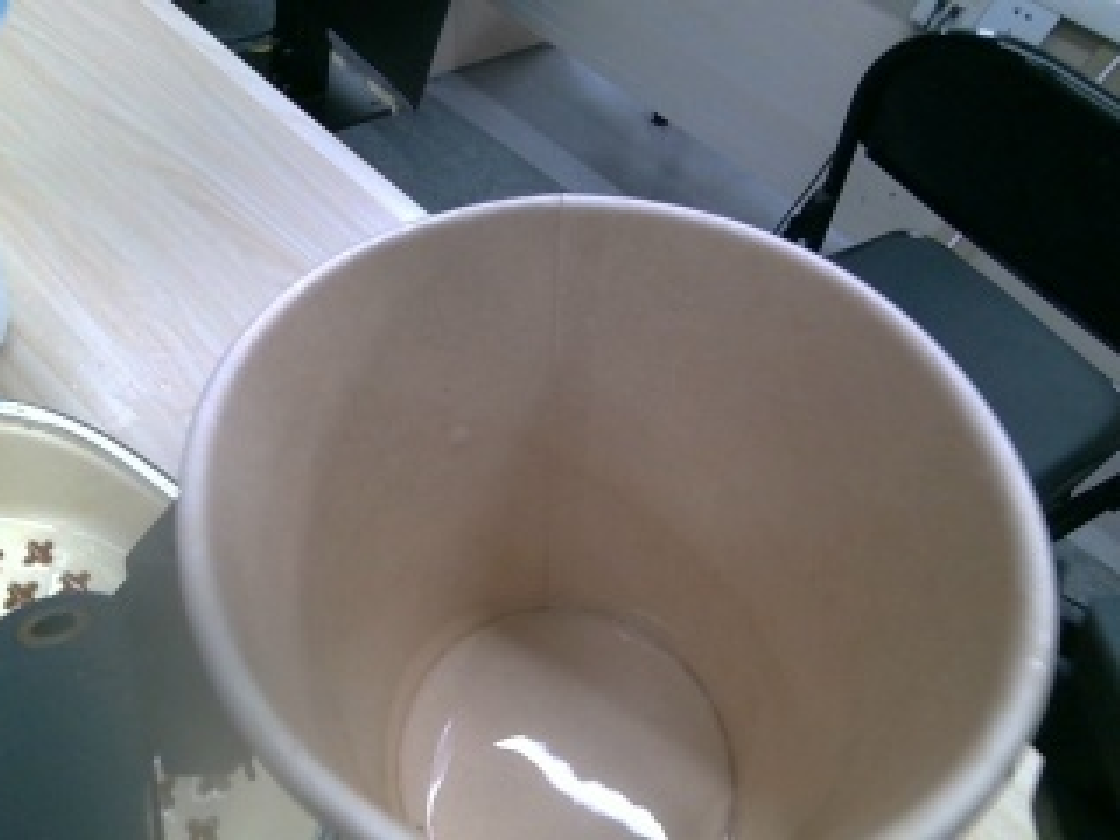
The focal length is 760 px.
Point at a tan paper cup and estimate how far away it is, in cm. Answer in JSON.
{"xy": [617, 572], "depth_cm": 15.6}
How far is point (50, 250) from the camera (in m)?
0.382
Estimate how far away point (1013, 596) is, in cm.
6.6
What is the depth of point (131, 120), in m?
0.460
